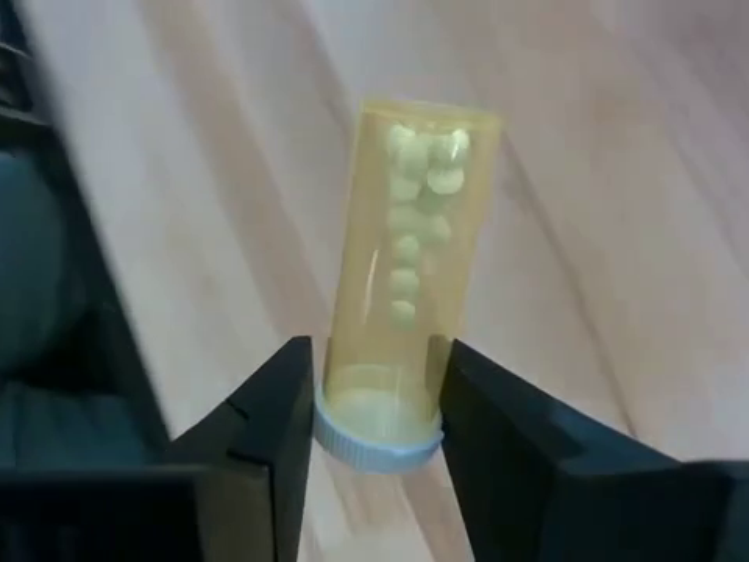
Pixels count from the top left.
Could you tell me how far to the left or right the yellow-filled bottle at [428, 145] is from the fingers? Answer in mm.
Right: 4mm.

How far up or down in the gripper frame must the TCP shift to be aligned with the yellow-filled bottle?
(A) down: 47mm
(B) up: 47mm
B

